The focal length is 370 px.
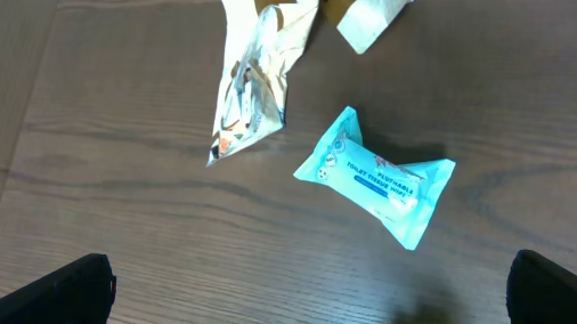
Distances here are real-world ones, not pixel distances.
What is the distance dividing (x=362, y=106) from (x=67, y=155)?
38.7 cm

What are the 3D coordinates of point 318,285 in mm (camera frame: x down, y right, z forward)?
(119, 29, 363)

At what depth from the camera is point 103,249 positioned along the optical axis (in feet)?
1.459

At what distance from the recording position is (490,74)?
1.145 feet

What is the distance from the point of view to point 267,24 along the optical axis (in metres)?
0.372

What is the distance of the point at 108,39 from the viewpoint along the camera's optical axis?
507 millimetres

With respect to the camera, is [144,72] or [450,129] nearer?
[450,129]

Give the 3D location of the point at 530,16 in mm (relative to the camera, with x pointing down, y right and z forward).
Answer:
(-140, 234, 348)

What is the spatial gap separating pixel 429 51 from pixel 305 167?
0.172 m

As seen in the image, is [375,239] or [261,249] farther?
[261,249]

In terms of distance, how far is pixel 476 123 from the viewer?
346 millimetres

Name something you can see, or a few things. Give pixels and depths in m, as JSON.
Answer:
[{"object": "teal packet", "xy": [376, 176], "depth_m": 0.321}]

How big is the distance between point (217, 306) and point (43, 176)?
1.001 feet

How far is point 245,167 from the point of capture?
408mm

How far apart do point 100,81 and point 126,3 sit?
0.386 feet

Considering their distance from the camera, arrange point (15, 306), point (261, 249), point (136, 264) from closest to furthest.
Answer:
point (15, 306) < point (261, 249) < point (136, 264)

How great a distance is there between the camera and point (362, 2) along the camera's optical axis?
1.195 ft

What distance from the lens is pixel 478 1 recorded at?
1.198ft
